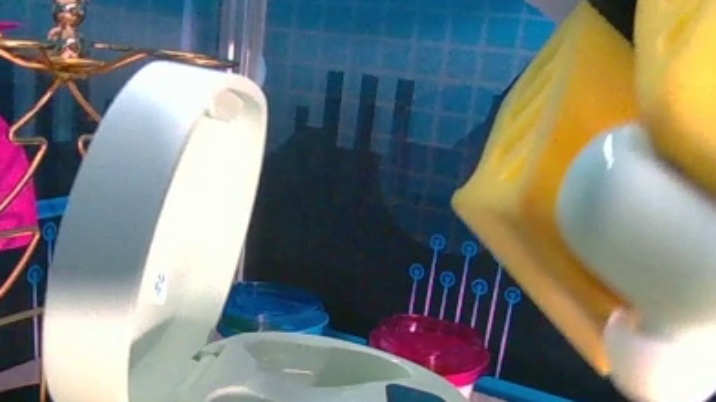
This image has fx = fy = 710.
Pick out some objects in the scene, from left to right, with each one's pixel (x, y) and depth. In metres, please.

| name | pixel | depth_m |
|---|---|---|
| blue lidded container | [251, 306] | 0.587 |
| pink lidded container | [452, 349] | 0.542 |

